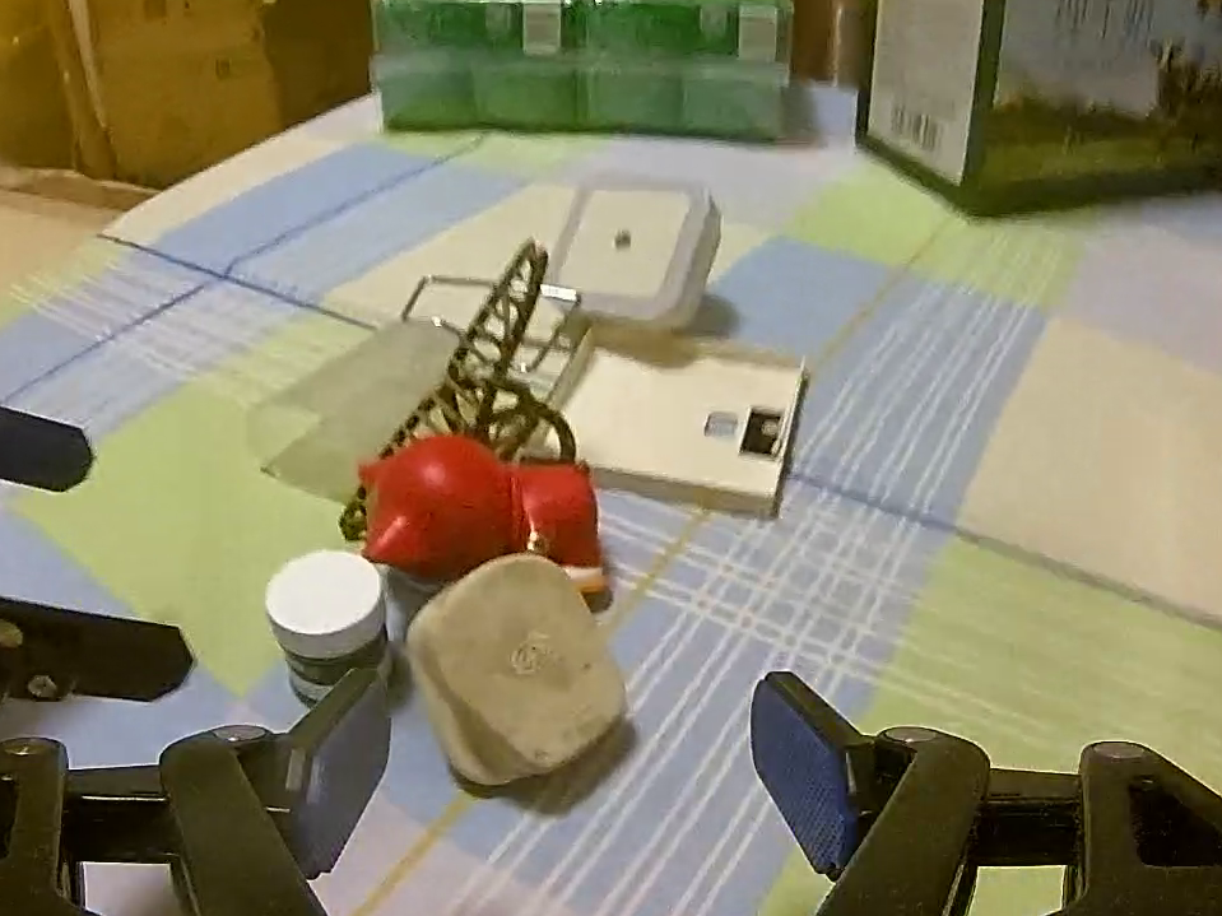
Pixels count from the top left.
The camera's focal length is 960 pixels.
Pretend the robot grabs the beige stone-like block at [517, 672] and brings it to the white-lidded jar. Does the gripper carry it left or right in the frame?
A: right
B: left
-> B
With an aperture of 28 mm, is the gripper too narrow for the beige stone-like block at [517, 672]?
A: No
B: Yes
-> B
